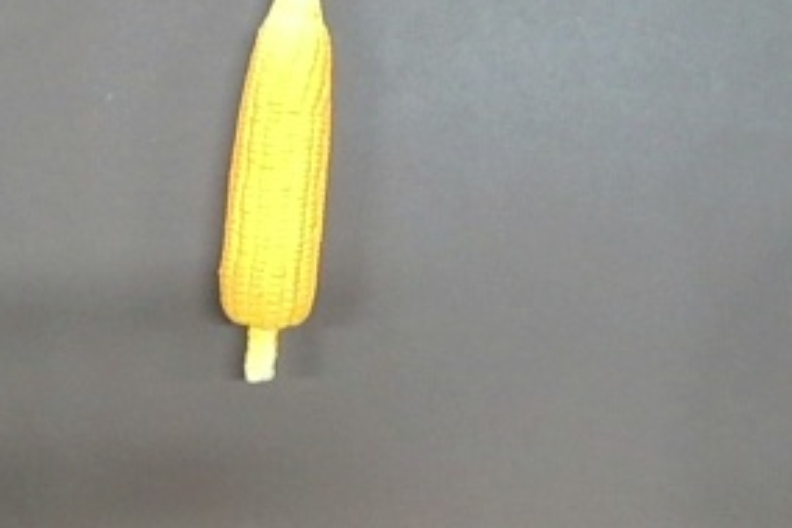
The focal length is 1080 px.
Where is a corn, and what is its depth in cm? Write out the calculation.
Location: (273, 182)
Endpoints: (233, 166), (327, 176)
Apparent size = √((327 - 233)² + (176 - 166)²) = 95 px
Actual size ≈ 4.6 cm
Depth = focal length × actual size / apparent size = 1080 × 4.6 / 95 = 52.3 cm
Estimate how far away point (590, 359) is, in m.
0.576
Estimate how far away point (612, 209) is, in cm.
56.2
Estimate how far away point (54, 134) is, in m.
0.568
